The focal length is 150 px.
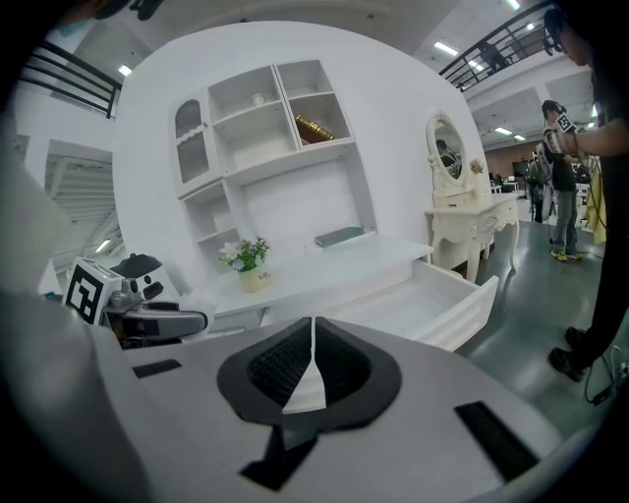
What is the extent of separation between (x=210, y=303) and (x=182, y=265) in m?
1.168

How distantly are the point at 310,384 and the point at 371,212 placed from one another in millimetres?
776

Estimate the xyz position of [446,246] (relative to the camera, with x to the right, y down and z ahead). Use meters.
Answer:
(1.193, -0.021, 1.092)

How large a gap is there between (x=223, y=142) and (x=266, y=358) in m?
1.043

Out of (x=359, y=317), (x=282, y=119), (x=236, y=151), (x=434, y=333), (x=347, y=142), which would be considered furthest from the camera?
(x=236, y=151)

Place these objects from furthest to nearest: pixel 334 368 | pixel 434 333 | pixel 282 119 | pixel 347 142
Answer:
1. pixel 282 119
2. pixel 347 142
3. pixel 434 333
4. pixel 334 368

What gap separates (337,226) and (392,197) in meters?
0.481

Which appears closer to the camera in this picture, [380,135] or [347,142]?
[347,142]

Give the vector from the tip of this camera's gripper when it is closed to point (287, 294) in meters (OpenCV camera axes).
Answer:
(-0.075, 0.084, 0.322)

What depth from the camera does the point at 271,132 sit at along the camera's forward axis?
2.642ft

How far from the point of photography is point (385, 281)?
49.7 cm

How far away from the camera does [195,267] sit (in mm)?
942

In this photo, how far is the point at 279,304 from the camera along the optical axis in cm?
44.4

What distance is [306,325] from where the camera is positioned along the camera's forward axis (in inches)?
3.90

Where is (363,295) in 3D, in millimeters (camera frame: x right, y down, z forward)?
(170, 166, 499)

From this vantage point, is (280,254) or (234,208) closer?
(234,208)

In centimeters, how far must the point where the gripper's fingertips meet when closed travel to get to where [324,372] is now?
4.2

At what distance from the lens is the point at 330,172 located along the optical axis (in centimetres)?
90.2

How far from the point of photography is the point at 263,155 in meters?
0.840

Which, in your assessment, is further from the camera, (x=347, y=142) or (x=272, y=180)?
(x=272, y=180)

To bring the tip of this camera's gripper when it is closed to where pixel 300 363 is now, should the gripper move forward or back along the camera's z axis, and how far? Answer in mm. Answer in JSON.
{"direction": "back", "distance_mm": 21}

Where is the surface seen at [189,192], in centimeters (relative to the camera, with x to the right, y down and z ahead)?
(-65.3, -29.3, 60.9)

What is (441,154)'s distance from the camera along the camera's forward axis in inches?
37.42

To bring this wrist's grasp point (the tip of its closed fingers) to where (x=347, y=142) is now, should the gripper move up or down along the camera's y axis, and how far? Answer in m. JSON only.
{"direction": "up", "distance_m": 0.586}

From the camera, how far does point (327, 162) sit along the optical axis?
88.5 cm

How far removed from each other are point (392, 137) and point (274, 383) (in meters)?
1.385

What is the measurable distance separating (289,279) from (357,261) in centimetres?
25.0
